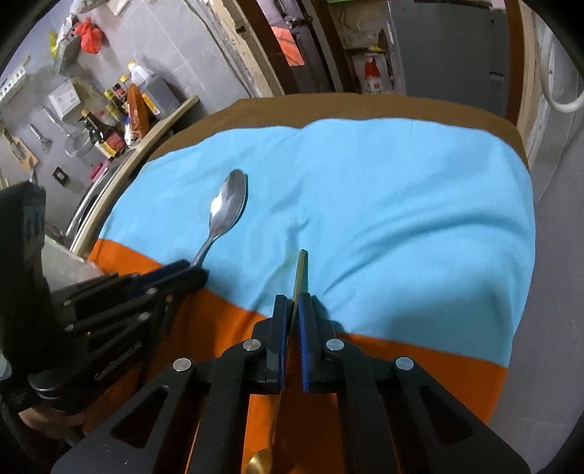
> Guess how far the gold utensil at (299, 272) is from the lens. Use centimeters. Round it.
About 13 centimetres.
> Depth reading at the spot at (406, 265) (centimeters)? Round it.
About 10 centimetres.
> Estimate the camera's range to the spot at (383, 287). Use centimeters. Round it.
About 11 centimetres.
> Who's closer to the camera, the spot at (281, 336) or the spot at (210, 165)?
The spot at (281, 336).
